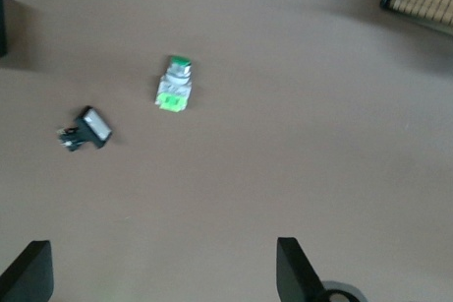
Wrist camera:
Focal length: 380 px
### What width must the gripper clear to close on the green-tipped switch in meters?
About 0.039 meters across.

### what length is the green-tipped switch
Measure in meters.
Roughly 0.069 meters at its longest.

